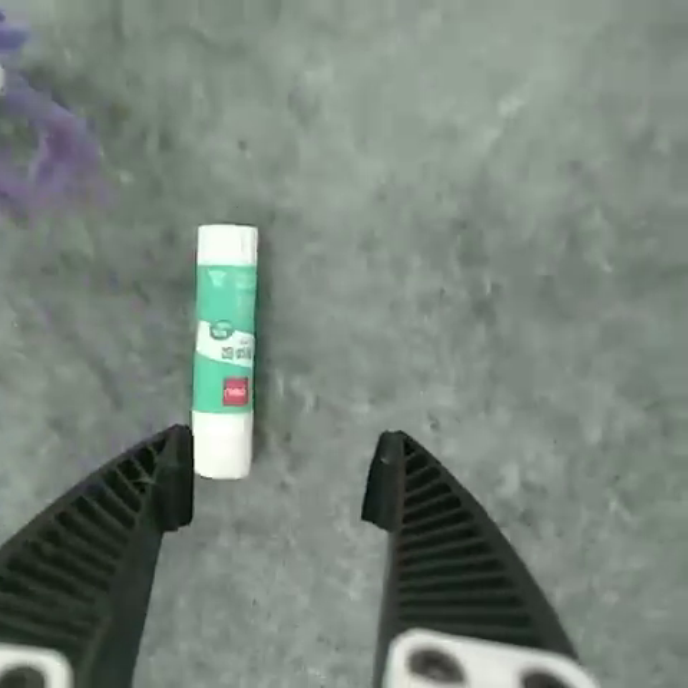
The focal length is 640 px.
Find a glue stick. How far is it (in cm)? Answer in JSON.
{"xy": [227, 247], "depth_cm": 20.4}
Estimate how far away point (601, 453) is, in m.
0.202
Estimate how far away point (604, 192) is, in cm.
19.8
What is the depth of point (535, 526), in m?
0.207
